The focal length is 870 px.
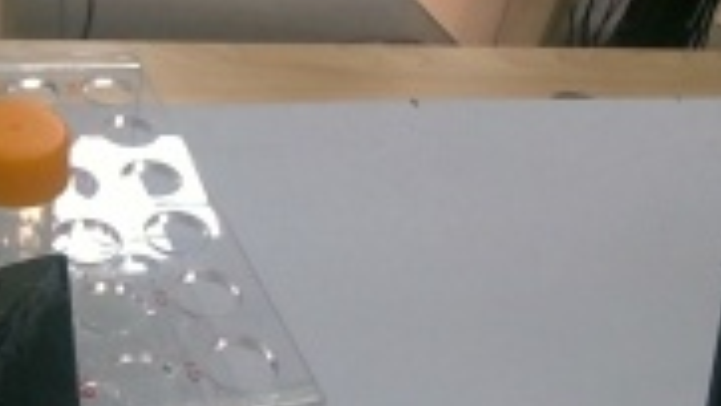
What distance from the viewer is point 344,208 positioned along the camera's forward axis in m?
0.382

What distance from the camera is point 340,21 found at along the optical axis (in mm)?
2226

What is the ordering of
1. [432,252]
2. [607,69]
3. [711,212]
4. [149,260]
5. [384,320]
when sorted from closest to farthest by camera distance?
[149,260] < [384,320] < [432,252] < [711,212] < [607,69]

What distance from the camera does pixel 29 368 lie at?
78 millimetres

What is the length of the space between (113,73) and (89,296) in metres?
0.105

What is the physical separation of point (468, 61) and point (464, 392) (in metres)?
0.327

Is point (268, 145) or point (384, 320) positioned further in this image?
point (268, 145)

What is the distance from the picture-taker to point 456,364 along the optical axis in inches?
12.58

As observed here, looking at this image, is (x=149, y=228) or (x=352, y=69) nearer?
(x=149, y=228)

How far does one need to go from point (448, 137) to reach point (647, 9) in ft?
4.183

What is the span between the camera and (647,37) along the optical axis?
161.5cm

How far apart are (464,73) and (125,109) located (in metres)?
0.339

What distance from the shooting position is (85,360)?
18.5cm

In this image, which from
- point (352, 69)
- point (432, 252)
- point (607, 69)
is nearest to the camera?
point (432, 252)

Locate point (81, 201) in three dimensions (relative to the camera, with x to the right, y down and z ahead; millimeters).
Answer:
(-75, 0, 229)

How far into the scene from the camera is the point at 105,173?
242 millimetres

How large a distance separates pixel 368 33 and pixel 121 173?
2.005 m

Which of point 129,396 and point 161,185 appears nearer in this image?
point 129,396

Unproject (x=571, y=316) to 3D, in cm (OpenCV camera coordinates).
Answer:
(8.7, 4.7, 36.0)

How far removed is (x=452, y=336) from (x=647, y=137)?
242 mm

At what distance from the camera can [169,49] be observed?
505 mm

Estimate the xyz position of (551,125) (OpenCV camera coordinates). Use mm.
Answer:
(106, -42, 498)

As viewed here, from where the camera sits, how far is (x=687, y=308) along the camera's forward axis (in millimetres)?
387
